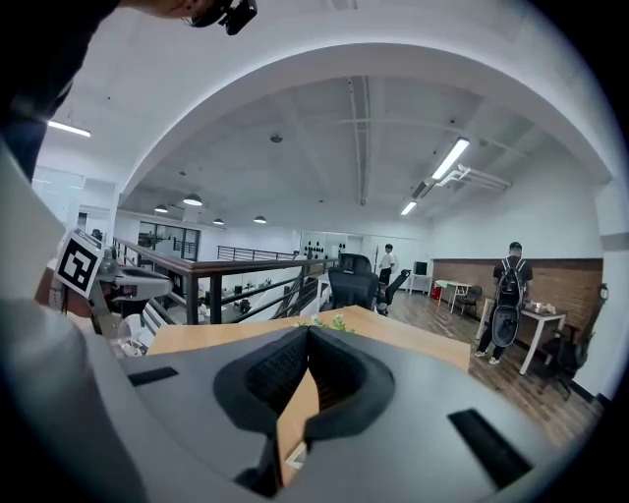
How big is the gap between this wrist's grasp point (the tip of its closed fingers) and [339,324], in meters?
0.387

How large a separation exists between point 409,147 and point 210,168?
4.994m

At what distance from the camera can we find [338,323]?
441 mm

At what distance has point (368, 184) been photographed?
155.79 inches

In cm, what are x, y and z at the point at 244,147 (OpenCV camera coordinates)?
(-153.9, -245.4, 282.0)

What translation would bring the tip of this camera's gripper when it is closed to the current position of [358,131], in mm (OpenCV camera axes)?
(864, -2297, 2074)

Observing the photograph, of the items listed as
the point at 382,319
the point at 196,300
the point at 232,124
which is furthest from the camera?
the point at 232,124

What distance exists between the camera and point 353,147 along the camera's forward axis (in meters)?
2.791

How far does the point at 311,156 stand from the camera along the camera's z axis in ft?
10.497

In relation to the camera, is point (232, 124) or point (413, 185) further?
point (413, 185)

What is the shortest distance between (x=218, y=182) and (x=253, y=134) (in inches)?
101.10

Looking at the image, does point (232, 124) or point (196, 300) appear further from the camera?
point (232, 124)

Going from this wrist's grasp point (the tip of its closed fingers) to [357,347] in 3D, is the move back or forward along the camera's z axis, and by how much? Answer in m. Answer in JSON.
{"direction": "back", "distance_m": 0.032}

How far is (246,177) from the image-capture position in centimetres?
405.6

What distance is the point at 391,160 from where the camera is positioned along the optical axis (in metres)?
2.883

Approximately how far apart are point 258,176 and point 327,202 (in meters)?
2.685

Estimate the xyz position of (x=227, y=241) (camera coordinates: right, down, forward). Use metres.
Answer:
(-3.580, -0.561, 5.867)

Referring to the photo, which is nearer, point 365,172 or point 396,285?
point 396,285

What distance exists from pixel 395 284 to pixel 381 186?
307.6 centimetres

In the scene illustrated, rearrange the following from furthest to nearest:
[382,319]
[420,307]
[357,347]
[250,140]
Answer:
1. [420,307]
2. [250,140]
3. [382,319]
4. [357,347]

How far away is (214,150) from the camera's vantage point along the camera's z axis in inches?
108.49

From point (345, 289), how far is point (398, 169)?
354.2 cm

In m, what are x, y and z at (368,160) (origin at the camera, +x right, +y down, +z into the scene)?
(1.288, -2.123, 2.917)

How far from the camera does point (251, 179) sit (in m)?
4.185

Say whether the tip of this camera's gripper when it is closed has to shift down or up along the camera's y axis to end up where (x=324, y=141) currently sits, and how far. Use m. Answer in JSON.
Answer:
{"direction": "up", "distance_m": 2.469}

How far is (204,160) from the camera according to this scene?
3.040 metres

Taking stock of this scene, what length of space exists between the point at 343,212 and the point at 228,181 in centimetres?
418.7
